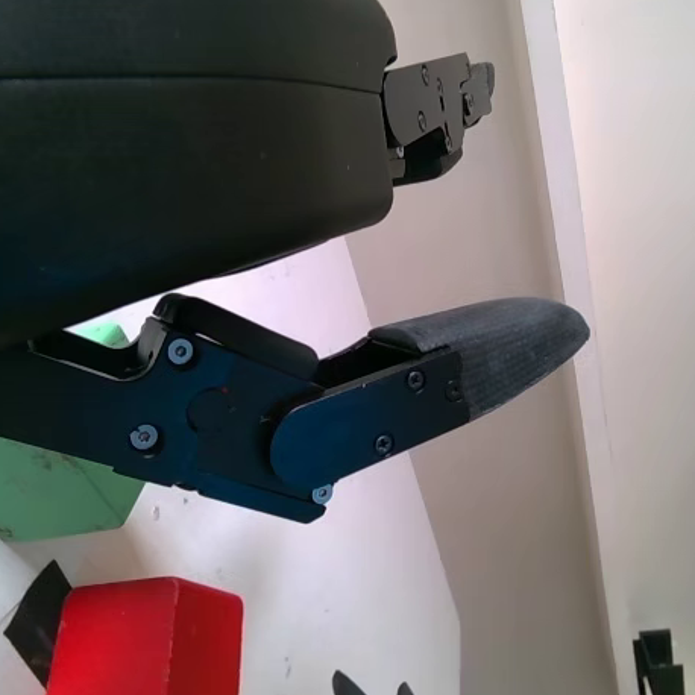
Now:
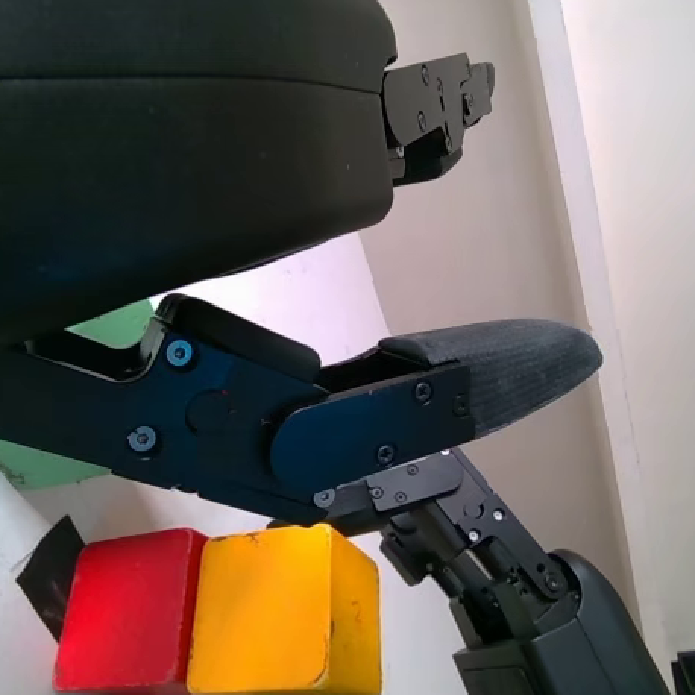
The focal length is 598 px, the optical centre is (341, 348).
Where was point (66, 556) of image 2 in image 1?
[52, 601]
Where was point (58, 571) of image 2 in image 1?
[45, 618]
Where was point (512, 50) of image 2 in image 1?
[504, 51]
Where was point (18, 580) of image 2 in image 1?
[6, 632]
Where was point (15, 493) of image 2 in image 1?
[2, 545]
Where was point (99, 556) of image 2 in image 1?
[87, 599]
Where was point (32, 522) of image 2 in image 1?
[19, 572]
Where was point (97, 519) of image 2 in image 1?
[84, 561]
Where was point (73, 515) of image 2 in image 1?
[60, 559]
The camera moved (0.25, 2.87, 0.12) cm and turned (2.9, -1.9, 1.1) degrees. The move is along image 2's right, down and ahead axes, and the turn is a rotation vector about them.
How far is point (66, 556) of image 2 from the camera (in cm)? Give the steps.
Same point in image 1: (52, 601)
Lens distortion: small
With the camera's turn undone = (52, 601) rotated by (-2.9, 1.9, -1.1) degrees = (75, 639)
Parallax in y = 639 - 556 = 83 px
Pixels from centre = 639 - 348 = 291 px
Depth = (focal length * move down - pixels from centre * move ahead) / parallax = (598 * 2.87 - 291 * 0.12) / 83 = (1716.26 - 34.92) / 83 = 1681.34 / 83 = 20.3 cm
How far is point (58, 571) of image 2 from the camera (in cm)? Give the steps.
Same point in image 1: (45, 618)
Lens distortion: small
With the camera's turn undone = (45, 618) rotated by (-2.9, 1.9, -1.1) degrees = (68, 656)
Parallax in y = 656 - 571 = 85 px
Pixels from centre = 656 - 348 = 308 px
Depth = (focal length * move down - pixels from centre * move ahead) / parallax = (598 * 2.87 - 308 * 0.12) / 85 = (1716.26 - 36.96) / 85 = 1679.3 / 85 = 19.8 cm
